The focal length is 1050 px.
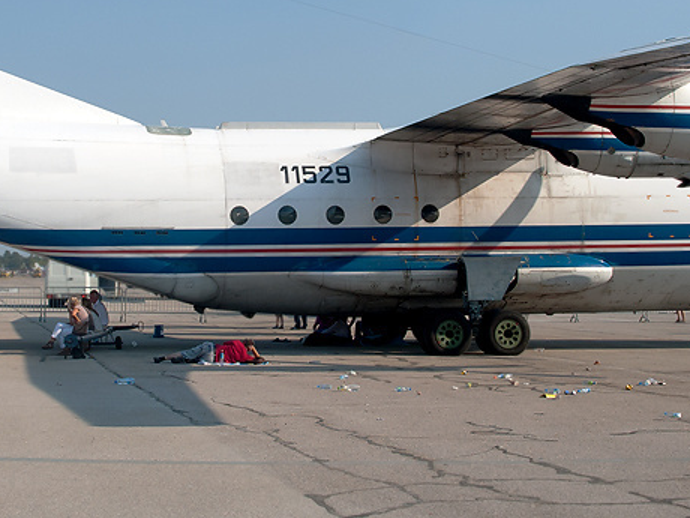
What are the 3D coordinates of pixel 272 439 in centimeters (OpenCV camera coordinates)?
(-69, 168, 997)

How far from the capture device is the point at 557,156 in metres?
17.8

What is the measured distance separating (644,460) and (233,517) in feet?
12.8

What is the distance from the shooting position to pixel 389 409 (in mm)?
12168

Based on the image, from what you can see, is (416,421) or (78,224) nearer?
(416,421)

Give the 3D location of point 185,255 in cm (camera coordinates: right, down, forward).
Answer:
(-279, -6, 1817)

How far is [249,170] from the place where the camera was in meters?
18.6

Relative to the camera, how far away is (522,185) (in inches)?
774

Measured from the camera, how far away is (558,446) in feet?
31.9

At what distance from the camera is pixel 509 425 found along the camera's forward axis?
10.9 meters

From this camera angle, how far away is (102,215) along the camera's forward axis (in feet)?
58.2

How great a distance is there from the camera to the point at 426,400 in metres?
12.9

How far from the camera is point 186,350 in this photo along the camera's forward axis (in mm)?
18907

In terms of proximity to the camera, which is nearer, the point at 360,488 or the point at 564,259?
the point at 360,488

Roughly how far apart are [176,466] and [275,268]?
401 inches

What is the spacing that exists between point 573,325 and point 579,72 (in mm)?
18117

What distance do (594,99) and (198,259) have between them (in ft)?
23.5

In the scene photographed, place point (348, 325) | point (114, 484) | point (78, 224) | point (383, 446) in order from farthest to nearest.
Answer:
1. point (348, 325)
2. point (78, 224)
3. point (383, 446)
4. point (114, 484)

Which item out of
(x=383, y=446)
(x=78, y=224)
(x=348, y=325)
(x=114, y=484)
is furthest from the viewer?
(x=348, y=325)

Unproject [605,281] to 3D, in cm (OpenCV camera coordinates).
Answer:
(473, 39, 1946)

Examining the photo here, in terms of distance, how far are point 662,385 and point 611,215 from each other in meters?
5.70

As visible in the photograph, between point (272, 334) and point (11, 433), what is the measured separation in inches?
705

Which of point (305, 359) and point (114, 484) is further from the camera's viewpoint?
point (305, 359)
